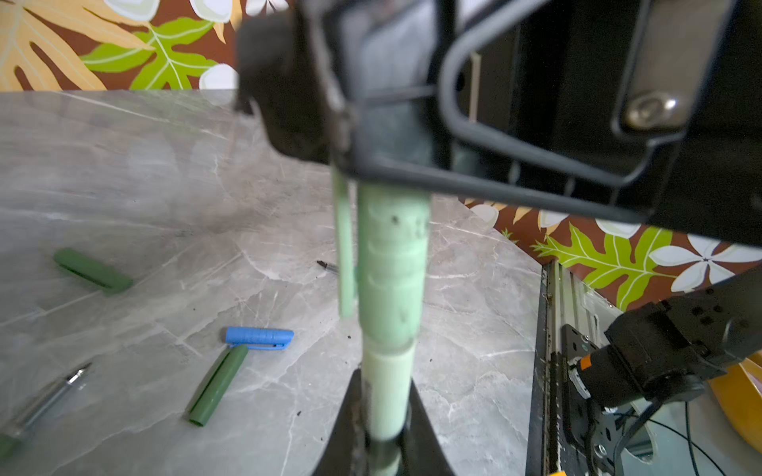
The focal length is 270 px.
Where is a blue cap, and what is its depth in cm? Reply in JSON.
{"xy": [260, 339], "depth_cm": 24.5}
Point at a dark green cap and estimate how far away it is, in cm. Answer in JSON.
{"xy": [204, 405], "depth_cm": 19.9}
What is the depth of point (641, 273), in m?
0.554
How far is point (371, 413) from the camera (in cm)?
6.6
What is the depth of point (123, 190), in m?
0.295
